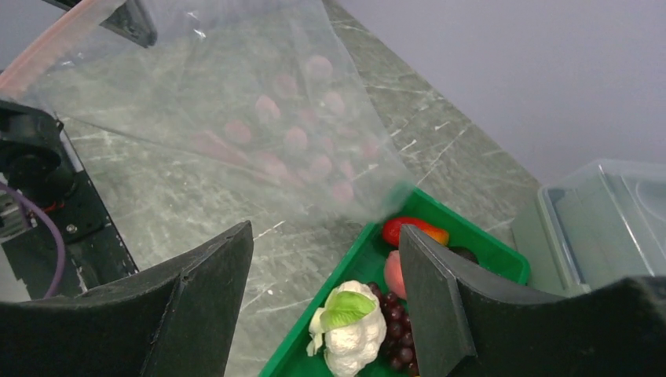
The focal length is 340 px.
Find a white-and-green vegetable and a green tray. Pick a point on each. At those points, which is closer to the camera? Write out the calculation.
White-and-green vegetable: at (348, 322), depth ≈ 37.3 cm
Green tray: at (359, 267), depth ≈ 54.0 cm
Comparison: 37.3 < 54.0
Closer to the camera: white-and-green vegetable
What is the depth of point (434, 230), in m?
0.550
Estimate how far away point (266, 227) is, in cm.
55.2
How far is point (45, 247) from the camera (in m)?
0.473
